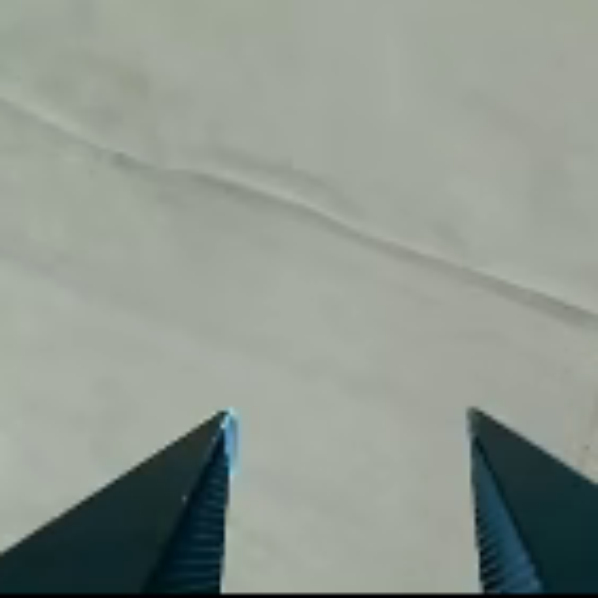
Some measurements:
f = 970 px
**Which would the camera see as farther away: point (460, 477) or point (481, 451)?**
point (460, 477)

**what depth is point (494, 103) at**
357 mm

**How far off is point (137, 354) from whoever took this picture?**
410 mm

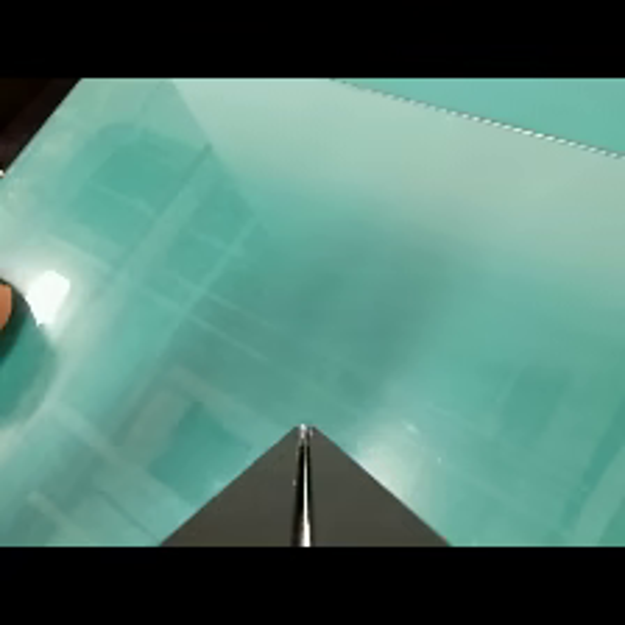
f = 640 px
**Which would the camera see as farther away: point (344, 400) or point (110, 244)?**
point (110, 244)

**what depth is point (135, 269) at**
687 mm

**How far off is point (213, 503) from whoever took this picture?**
120 mm

